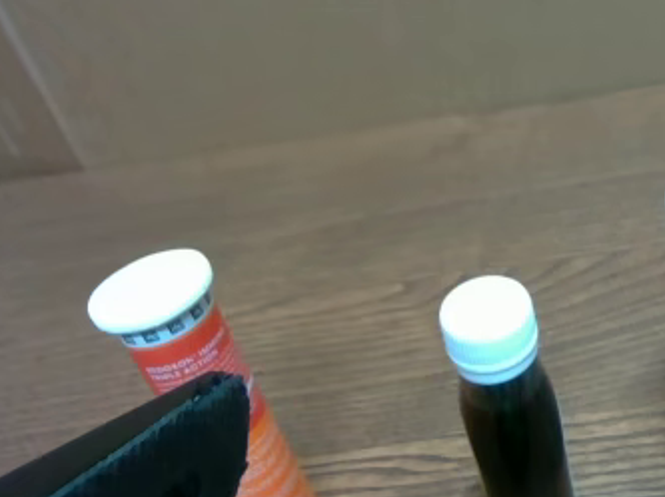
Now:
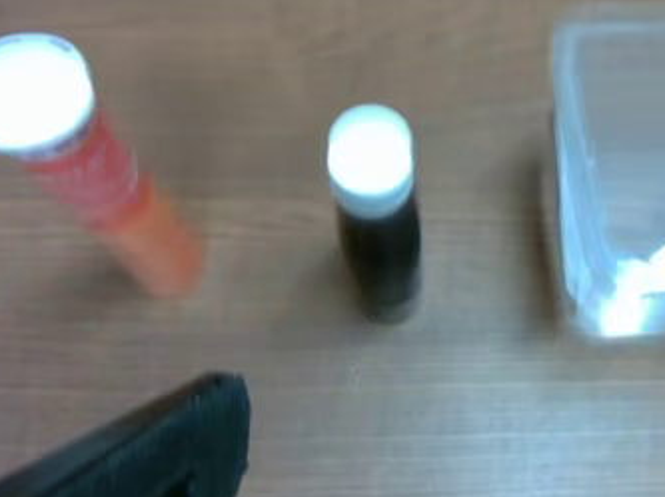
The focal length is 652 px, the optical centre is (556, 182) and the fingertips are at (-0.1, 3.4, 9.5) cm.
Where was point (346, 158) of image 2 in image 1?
[460, 315]
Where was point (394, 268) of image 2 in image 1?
[535, 463]
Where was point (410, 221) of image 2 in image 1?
[544, 395]
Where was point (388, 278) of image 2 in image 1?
[531, 481]
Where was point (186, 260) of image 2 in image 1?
out of view
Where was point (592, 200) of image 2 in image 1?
out of view
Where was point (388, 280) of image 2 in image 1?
[533, 485]
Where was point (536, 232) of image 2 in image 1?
out of view
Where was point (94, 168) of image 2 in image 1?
[207, 358]
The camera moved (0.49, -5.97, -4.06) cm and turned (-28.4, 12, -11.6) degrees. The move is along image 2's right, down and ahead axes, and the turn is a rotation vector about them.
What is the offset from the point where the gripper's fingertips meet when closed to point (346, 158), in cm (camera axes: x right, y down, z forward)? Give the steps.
In image 1: (460, 315)
Lens distortion: small
Corrected for the turn = (460, 315) rotated by (28.4, -12, 11.6) degrees = (314, -57)
Disparity in y = -57 − 158 = -215 px
Pixels from centre = -57 − 182 = -239 px
Depth = (focal length × move down − pixels from centre × move ahead) ÷ disparity = (652 × (-5.97) − (-239) × (-4.06)) ÷ (-215) = (-3892.44 − 970.34) ÷ (-215) = -4862.78 ÷ (-215) = 22.6 cm
Right of the camera = (x − centre x) × depth ÷ focal length = (346 − 556) × 22.6 ÷ 652 = -7.3 cm
Down from the camera = (y − centre y) × depth ÷ focal length = (158 − 182) × 22.6 ÷ 652 = -0.8 cm
Offset = (right, down, depth) − fingertips = (-7.3, -0.8, 22.6) − (-0.1, 3.4, 9.5) = (-7.2, -4.2, 13.1) cm
Between the fingers? no
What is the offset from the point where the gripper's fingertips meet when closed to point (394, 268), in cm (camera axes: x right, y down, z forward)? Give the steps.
In image 1: (535, 463)
Lens distortion: small
Corrected for the turn = (535, 463) rotated by (28.4, -12, 11.6) degrees = (378, 105)
Disparity in y = 105 − 268 = -163 px
Pixels from centre = 105 − 182 = -77 px
Depth = (focal length × move down − pixels from centre × move ahead) ÷ disparity = (652 × (-5.97) − (-77) × (-4.06)) ÷ (-163) = (-3892.44 − 312.62) ÷ (-163) = -4205.06 ÷ (-163) = 25.8 cm
Right of the camera = (x − centre x) × depth ÷ focal length = (394 − 556) × 25.8 ÷ 652 = -6.4 cm
Down from the camera = (y − centre y) × depth ÷ focal length = (268 − 182) × 25.8 ÷ 652 = 3.4 cm
Offset = (right, down, depth) − fingertips = (-6.4, 3.4, 25.8) − (-0.1, 3.4, 9.5) = (-6.3, 0.0, 16.3) cm
Between the fingers? no
